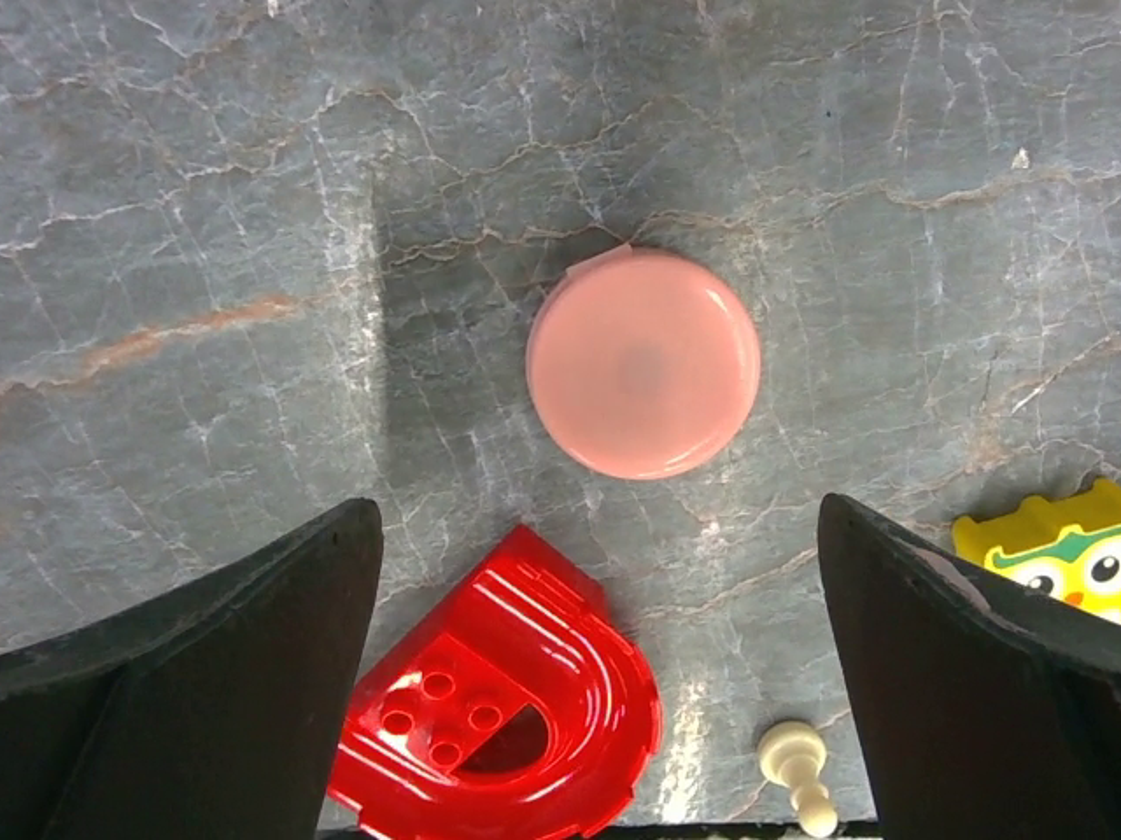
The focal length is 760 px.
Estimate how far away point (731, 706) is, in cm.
23.2
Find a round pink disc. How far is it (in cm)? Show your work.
Location: (641, 350)
Edge pixels: (532, 328), (751, 402)
Size in the image = sqrt((751 - 532)**2 + (402 - 328)**2) = 231 px
Real size ~ 5.5 cm
Distance from the camera = focal length * real size / size in the image = 760 * 5.5 / 231 = 18.1 cm
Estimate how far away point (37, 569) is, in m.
0.20
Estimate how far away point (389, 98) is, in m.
0.17
